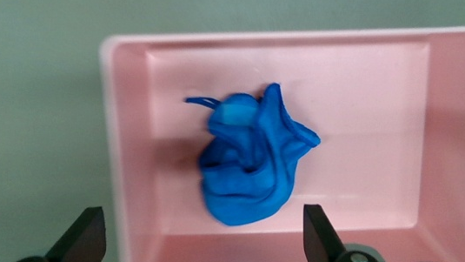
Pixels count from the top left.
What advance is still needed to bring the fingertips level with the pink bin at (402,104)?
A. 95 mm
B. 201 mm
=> B
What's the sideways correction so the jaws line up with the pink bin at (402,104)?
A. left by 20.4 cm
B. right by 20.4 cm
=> B
